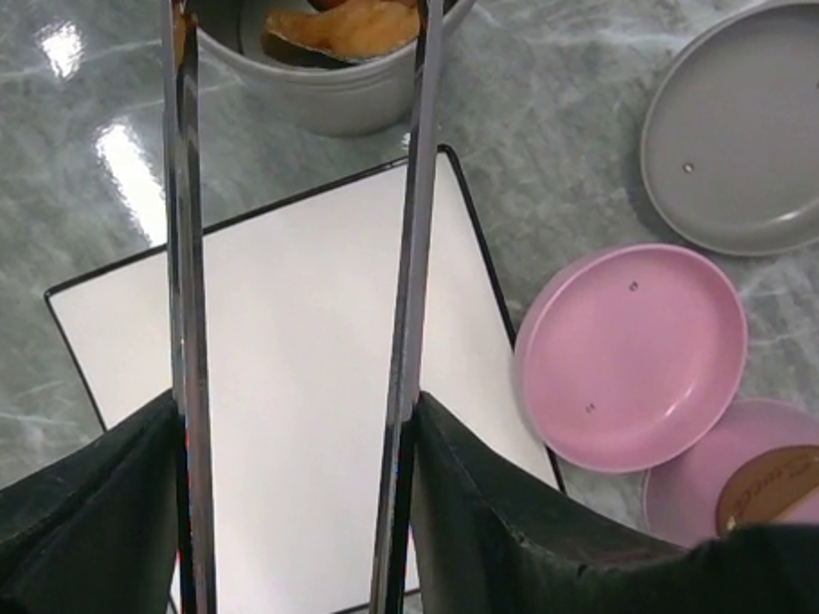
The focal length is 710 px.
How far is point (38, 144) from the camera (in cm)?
37.1
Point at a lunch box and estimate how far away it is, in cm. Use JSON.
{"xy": [337, 87], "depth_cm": 21.8}
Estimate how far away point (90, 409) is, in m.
0.389
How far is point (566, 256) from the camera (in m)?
0.358
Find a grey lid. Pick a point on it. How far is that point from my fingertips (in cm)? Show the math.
Where the fingertips would meet: pixel (295, 405), depth ≈ 14.9 cm
Grey lid: pixel (785, 126), depth ≈ 33.4 cm
Forward = object depth - fingertip depth = 33.4 - 14.9 = 18.5 cm
Right of the fingertips ≈ 22.7 cm
Down from the fingertips ≈ -10.9 cm
Distance = √(forward² + right² + down²) = √(18.5² + 22.7² + (-10.9)²) = 31.2 cm
